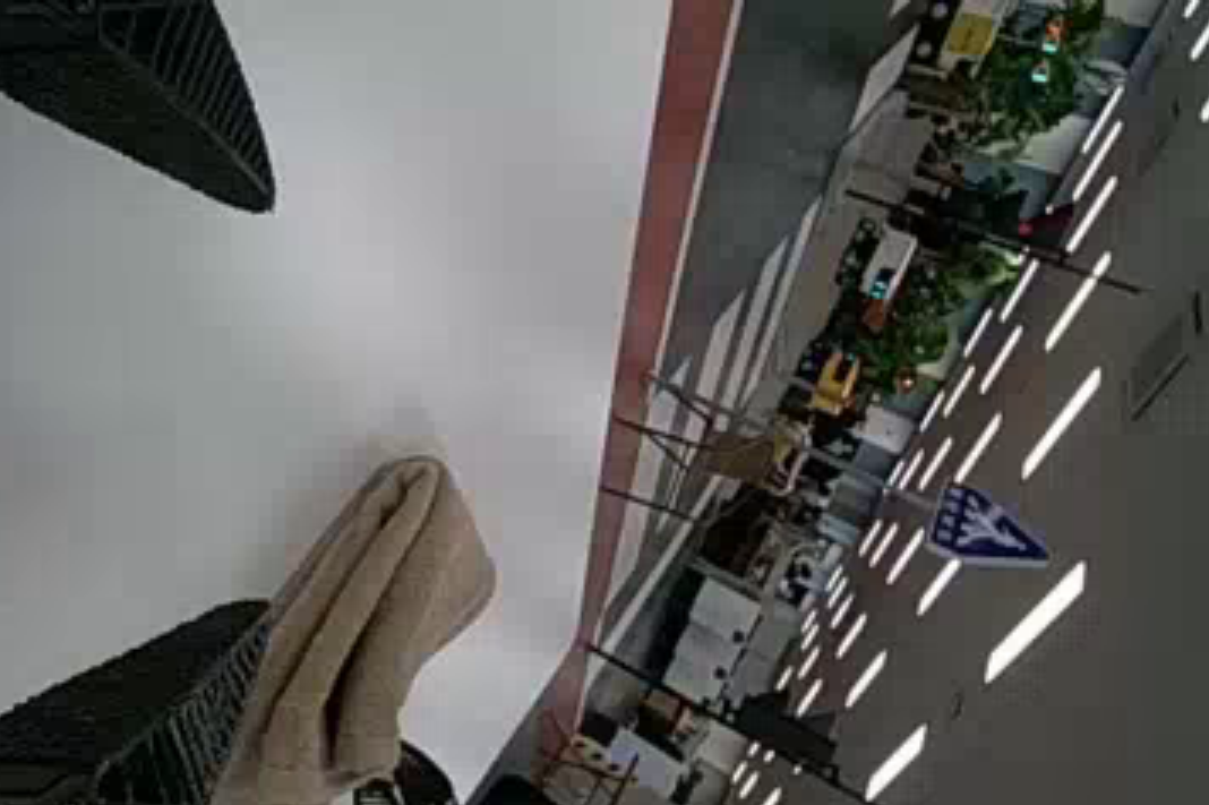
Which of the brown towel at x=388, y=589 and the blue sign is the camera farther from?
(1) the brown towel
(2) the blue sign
(2) the blue sign
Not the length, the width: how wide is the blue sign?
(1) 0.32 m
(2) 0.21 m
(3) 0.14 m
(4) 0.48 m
(4) 0.48 m
